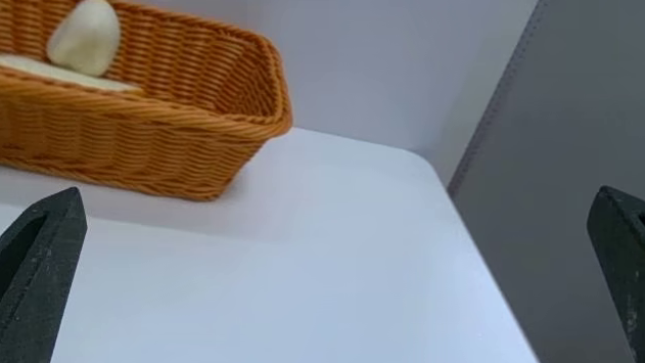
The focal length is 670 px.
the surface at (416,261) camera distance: 20.5 in
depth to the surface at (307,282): 18.0 in
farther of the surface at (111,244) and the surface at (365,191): The surface at (365,191)
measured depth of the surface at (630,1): 33.2 in
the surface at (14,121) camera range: 16.8 in
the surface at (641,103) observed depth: 33.6 in
